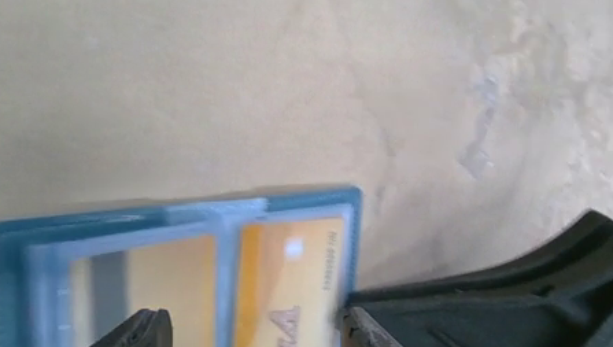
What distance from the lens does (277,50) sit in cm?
22.5

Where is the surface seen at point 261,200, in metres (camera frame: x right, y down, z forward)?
(-0.017, 0.011, 0.224)

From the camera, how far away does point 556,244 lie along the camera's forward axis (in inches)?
10.10

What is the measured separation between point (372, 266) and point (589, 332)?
9.7cm

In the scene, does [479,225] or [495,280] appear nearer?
[495,280]

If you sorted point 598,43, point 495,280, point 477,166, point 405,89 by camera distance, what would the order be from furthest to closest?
point 598,43 → point 477,166 → point 405,89 → point 495,280

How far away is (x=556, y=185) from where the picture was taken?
0.41m

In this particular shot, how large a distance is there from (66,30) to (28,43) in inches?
0.46

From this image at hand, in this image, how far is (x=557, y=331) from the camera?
0.743 feet

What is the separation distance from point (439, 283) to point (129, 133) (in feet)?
0.48

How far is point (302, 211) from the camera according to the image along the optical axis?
0.23 m

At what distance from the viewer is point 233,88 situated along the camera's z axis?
0.21 metres

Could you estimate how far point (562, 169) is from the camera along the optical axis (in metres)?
0.42

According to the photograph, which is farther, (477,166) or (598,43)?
(598,43)

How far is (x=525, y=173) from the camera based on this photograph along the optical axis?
379 mm

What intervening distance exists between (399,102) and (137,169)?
0.14 meters

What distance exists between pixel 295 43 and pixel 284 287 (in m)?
0.09

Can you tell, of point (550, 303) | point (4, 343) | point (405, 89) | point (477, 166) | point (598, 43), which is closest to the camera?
point (4, 343)

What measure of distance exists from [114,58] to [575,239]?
0.649 ft

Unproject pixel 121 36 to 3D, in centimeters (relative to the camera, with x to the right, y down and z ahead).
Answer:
(-5.7, -4.2, 18.1)

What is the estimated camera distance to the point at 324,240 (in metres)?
0.24

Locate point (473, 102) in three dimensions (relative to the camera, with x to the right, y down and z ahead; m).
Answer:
(0.090, -0.038, 0.326)

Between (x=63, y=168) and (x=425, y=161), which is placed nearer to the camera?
(x=63, y=168)
